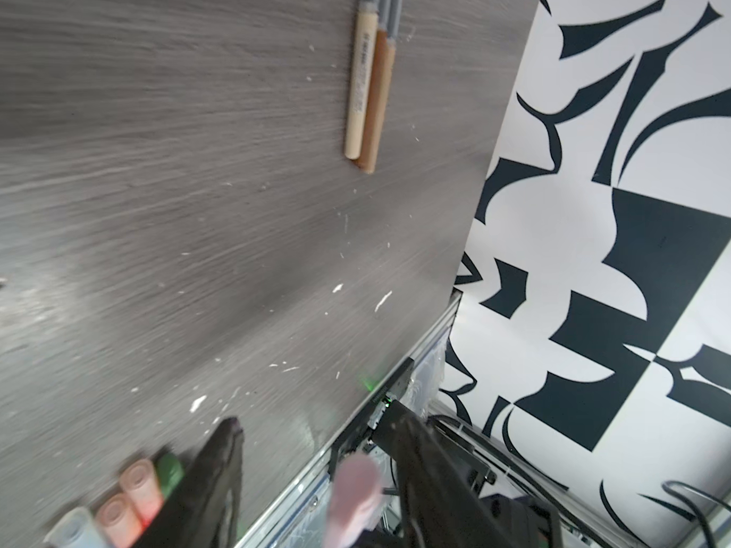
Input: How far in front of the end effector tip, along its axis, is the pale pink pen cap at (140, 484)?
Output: 50 mm.
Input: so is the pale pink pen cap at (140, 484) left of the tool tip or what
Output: Yes.
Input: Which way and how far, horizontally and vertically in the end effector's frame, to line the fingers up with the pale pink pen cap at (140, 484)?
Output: Left 91 mm, then down 104 mm.
